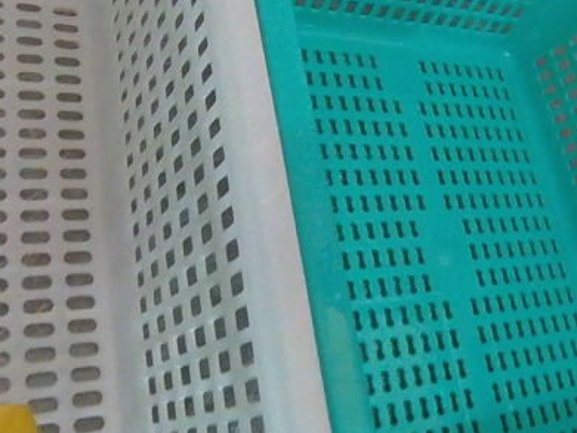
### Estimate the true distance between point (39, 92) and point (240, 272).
154 millimeters

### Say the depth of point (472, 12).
361 millimeters

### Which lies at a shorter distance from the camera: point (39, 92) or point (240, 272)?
point (240, 272)

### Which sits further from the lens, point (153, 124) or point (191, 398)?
point (153, 124)

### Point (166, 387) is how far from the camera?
218 millimeters

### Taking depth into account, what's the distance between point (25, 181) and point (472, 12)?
277 millimeters

